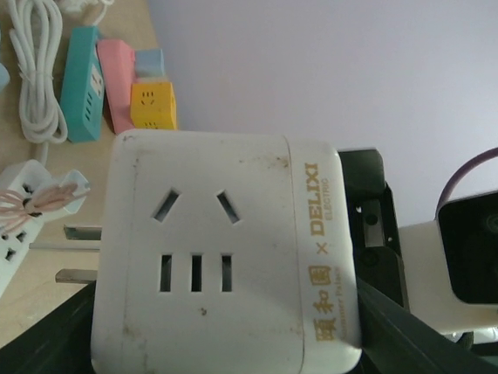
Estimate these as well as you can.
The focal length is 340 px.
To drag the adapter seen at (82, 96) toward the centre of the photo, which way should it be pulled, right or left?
right
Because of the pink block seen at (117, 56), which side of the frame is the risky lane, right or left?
left
